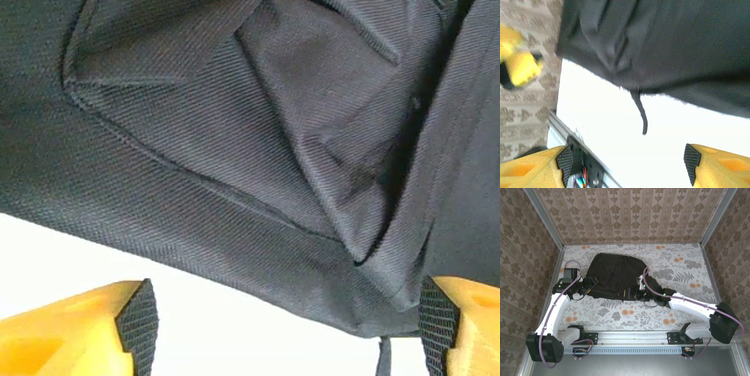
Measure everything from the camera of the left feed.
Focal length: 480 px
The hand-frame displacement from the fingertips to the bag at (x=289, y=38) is 0.1 cm right, 2.9 cm up and 8.0 cm forward.
